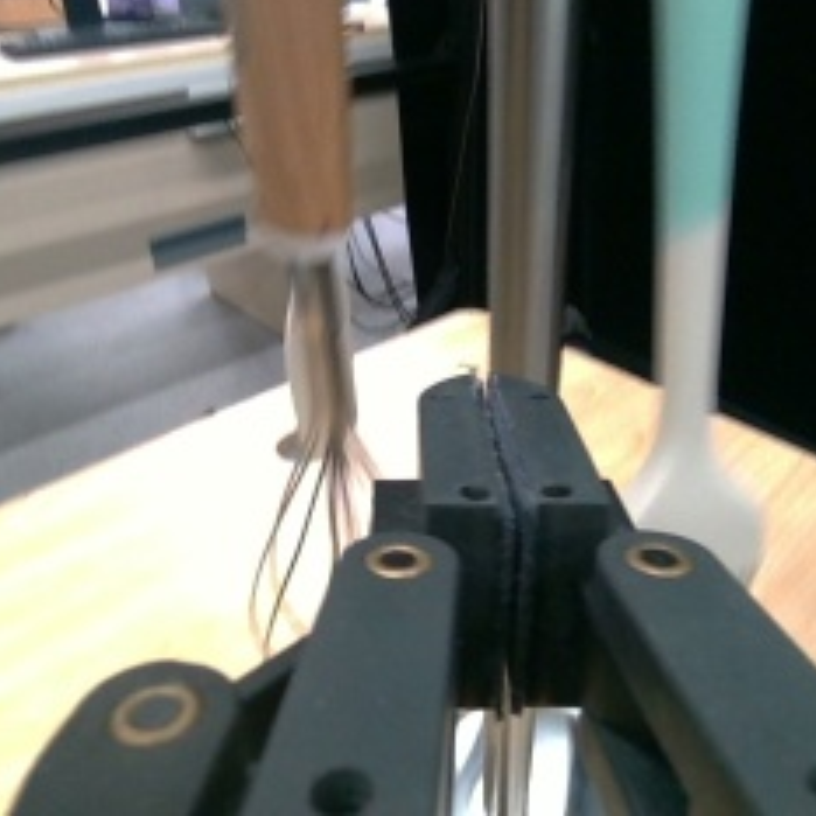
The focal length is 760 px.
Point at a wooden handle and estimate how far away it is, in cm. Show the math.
Pixel: (302, 12)
Opposite edges: (241, 109), (349, 100)
Span in the image = √((349 − 241)² + (109 − 100)²) = 108 px
True span ≈ 1.7 cm
Distance = focal length × true span ÷ span in the image = 760 × 1.7 ÷ 108 = 12.0 cm
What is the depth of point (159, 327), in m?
2.043
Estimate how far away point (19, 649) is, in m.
0.411
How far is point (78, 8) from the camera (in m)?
1.603
